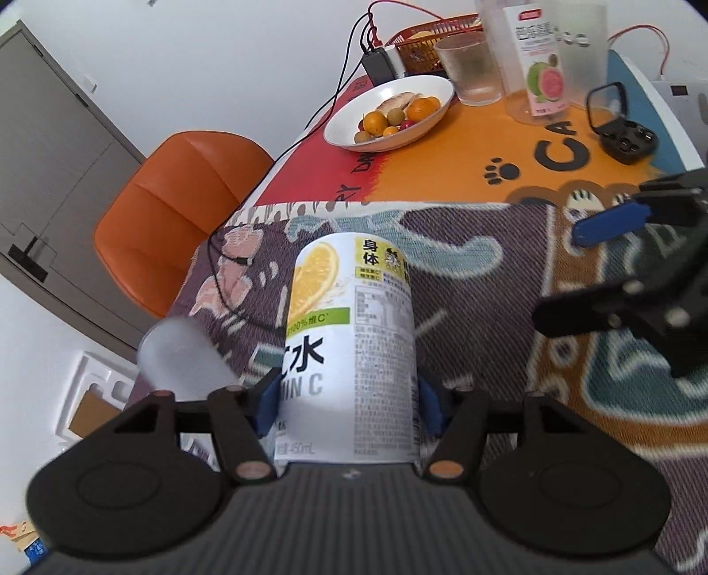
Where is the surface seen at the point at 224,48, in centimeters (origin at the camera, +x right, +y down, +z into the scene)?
(-36.1, -70.7, 69.1)

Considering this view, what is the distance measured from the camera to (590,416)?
0.149 m

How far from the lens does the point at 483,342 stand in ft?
0.688

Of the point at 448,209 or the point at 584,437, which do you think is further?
the point at 448,209

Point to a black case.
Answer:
[620, 133]

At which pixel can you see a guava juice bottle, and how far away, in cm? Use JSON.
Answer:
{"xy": [538, 62], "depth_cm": 24.1}

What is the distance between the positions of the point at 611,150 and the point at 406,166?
24.2 centimetres

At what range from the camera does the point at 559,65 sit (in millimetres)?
240

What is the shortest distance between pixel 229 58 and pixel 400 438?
3.383 ft

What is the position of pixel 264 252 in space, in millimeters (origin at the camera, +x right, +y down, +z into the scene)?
(-104, -52, 384)

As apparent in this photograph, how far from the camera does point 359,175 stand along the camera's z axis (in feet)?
1.330

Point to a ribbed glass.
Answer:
(468, 66)

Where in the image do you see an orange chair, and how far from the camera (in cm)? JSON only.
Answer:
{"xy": [173, 207], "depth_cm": 65.5}

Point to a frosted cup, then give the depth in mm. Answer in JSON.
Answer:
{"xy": [182, 354], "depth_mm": 261}

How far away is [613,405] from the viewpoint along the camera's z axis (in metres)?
0.143

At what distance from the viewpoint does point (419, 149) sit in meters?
0.379

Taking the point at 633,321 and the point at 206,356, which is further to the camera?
the point at 206,356

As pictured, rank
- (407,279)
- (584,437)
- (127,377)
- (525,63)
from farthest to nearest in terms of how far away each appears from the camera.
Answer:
(127,377) → (525,63) → (407,279) → (584,437)

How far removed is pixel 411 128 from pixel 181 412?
1.226 feet

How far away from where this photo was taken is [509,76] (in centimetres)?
28.1

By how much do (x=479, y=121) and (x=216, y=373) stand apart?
414mm

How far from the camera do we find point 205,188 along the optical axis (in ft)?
2.261
